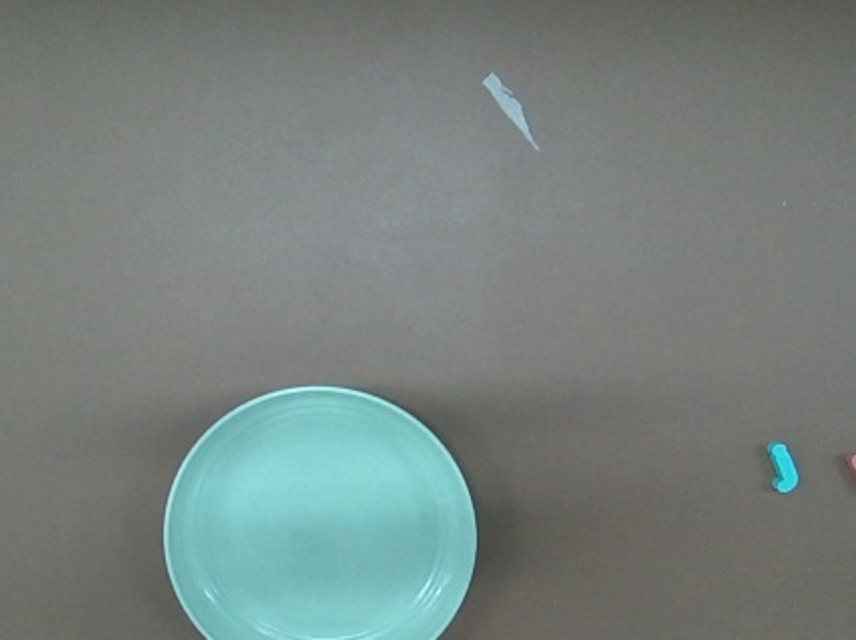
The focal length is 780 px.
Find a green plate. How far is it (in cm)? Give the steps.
Position in the image: (322, 539)
Endpoints: (164, 536), (475, 536)
Size in the image = 475 - 164 = 311 px
Actual size ≈ 19.7 cm
Depth = focal length * actual size / size in the image = 780 * 19.7 / 311 = 49.4 cm
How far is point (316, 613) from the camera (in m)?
0.517
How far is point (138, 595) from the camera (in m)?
0.522
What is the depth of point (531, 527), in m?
0.515
